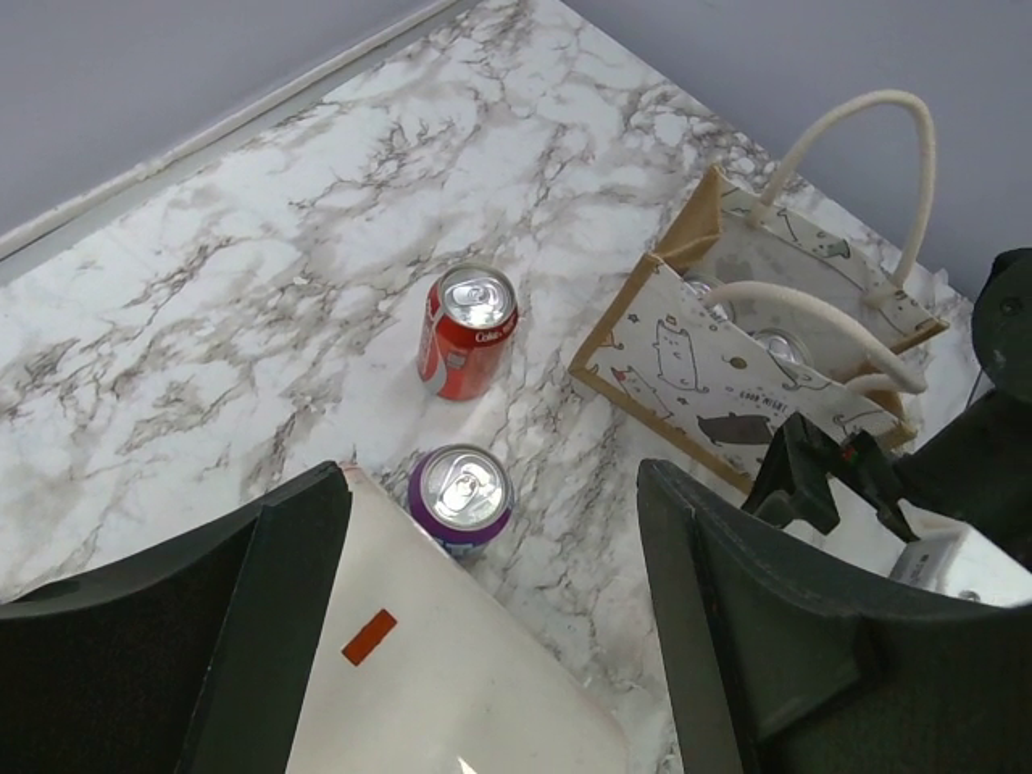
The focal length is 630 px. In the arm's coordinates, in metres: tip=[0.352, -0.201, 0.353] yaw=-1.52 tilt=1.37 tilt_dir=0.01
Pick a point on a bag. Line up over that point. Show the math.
Bag: at (774, 371)
Spot straight below the gripper: (437, 578)
Gap right in the image ≈ 0.227 m
Gap up in the image ≈ 0.161 m
Image right, in the arm's axes = (cos(yaw), sin(yaw)) = (cos(-1.52), sin(-1.52)) = (0.051, -0.999)
Image up, in the arm's axes = (-sin(yaw), cos(yaw)) = (0.999, 0.051)
Move = gap right * image right + gap up * image up = 0.227 * (0.051, -0.999) + 0.161 * (0.999, 0.051) = (0.172, -0.219) m
Target = tip + move = (0.352, -0.201) + (0.172, -0.219) = (0.524, -0.420) m
Distance to move = sqrt(0.172^2 + (-0.219)^2) = 0.278 m
Lined up to begin with (within 0.02 m)? 0.278 >= 0.02, so no
